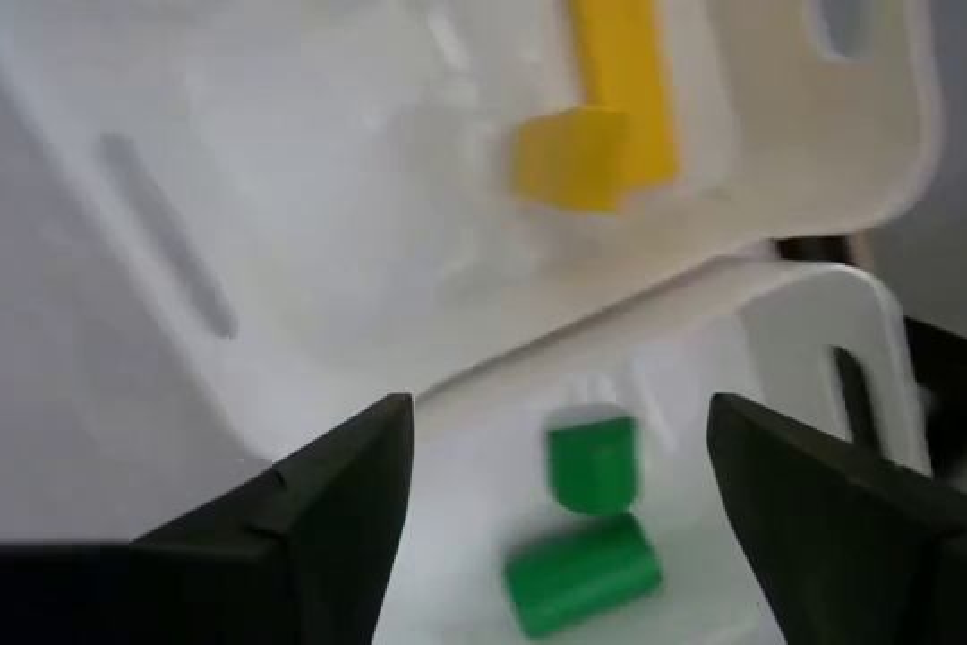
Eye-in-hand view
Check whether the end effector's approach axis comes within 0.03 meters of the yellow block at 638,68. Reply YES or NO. NO
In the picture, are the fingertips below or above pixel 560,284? In the picture, the fingertips are below pixel 560,284.
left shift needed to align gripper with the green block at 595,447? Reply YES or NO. NO
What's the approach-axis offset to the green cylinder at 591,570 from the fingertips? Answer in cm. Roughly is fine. About 9 centimeters along the axis.
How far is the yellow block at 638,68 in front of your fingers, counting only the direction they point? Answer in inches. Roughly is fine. Estimated 5 inches.
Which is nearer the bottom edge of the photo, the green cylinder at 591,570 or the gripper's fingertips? The green cylinder at 591,570 is nearer the bottom of the photo than the gripper's fingertips.
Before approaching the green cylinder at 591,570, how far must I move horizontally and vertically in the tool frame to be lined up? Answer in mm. It's 27 millimeters right and 125 millimeters down.
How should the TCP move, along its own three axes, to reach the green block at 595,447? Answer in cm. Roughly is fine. Move 3 centimeters right, 7 centimeters down and 11 centimeters forward.
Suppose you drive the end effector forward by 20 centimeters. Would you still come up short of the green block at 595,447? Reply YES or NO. NO
